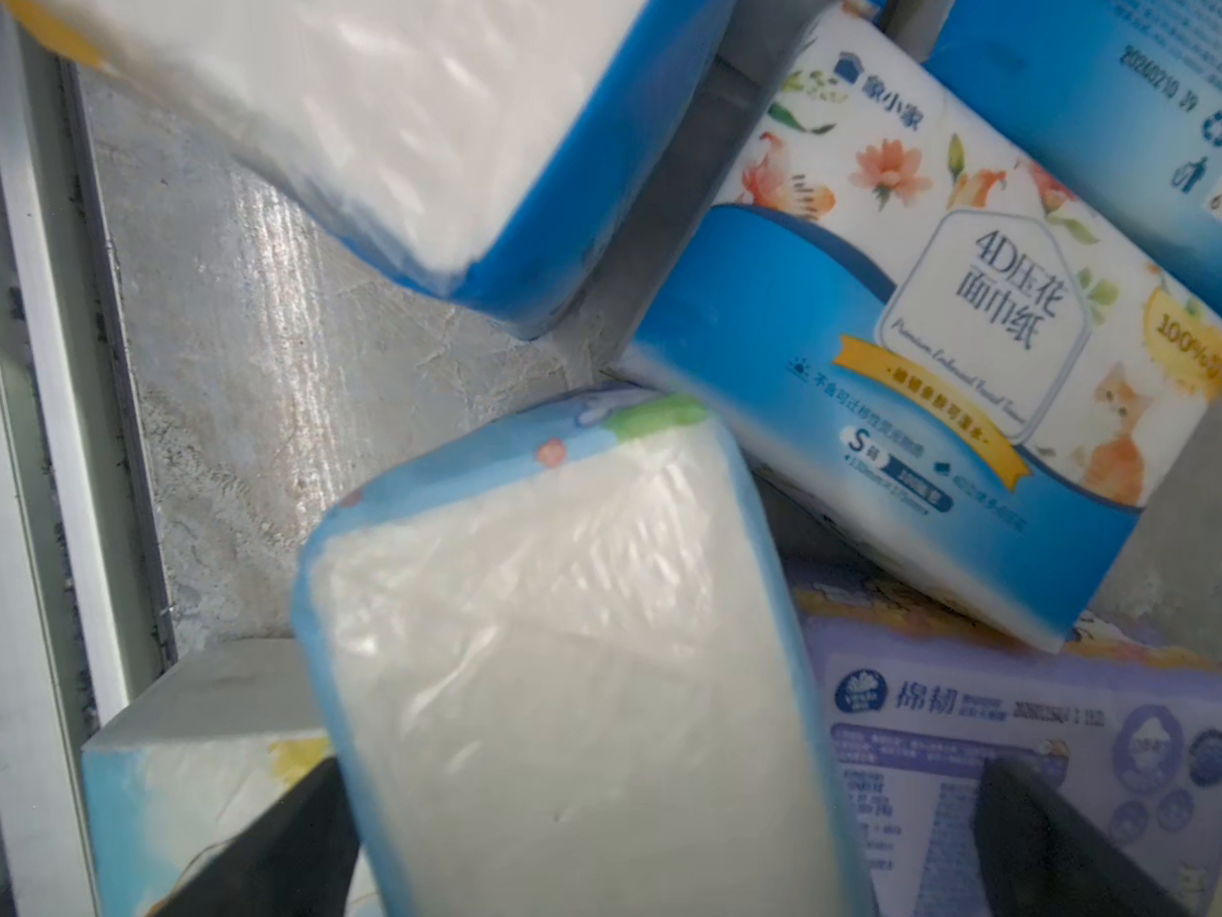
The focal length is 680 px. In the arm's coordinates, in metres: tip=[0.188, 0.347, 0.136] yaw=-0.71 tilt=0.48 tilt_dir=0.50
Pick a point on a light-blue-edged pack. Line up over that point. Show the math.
Light-blue-edged pack: pixel (597, 725)
Where the gripper would land: (688, 798)
Gap right in the image ≈ -0.014 m
Gap up in the image ≈ 0.018 m
Image right, in the arm's axes = (cos(yaw), sin(yaw)) = (cos(-0.71), sin(-0.71)) = (0.758, -0.652)
Image up, in the arm's axes = (-sin(yaw), cos(yaw)) = (0.652, 0.758)
Move = gap right × image right + gap up × image up = -0.014 × (0.758, -0.652) + 0.018 × (0.652, 0.758) = (0.001, 0.023) m
New position = tip + move = (0.188, 0.347) + (0.001, 0.023) = (0.189, 0.370) m
Distance to move = √(0.001² + 0.023²) = 0.023 m
Lined up before the move (within 0.02 m)? 0.023 ≥ 0.02, so no
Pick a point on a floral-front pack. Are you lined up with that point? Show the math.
Floral-front pack: pixel (930, 307)
Where the gripper would land: (688, 798)
Gap right in the image ≈ 0.062 m
Gap up in the image ≈ 0.072 m
Image right, in the arm's axes = (cos(yaw), sin(yaw)) = (cos(-0.71), sin(-0.71)) = (0.758, -0.652)
Image up, in the arm's axes = (-sin(yaw), cos(yaw)) = (0.652, 0.758)
Move = gap right × image right + gap up × image up = 0.062 × (0.758, -0.652) + 0.072 × (0.652, 0.758) = (0.094, 0.014) m
New position = tip + move = (0.188, 0.347) + (0.094, 0.014) = (0.282, 0.361) m
Distance to move = √(0.094² + 0.014²) = 0.095 m
Lined up (within 0.02 m)? 0.095 ≥ 0.02, so no
